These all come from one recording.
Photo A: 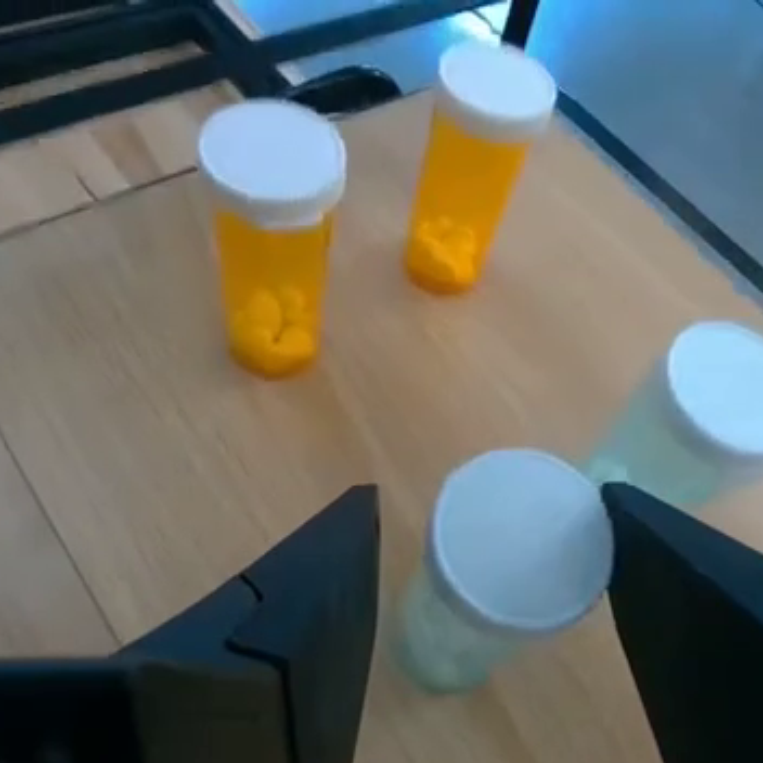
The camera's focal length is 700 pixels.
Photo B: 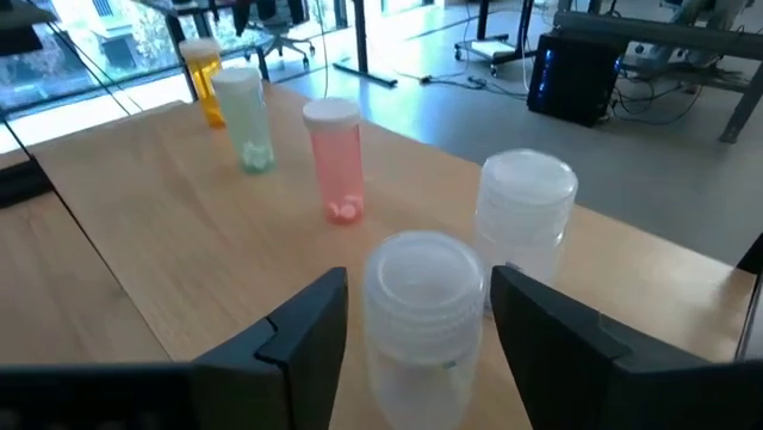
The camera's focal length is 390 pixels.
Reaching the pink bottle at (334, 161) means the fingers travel 0.037 meters left, 0.015 meters up and 0.087 meters forward.
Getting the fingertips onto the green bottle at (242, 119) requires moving 0.097 meters left, 0.029 meters up and 0.136 meters forward.
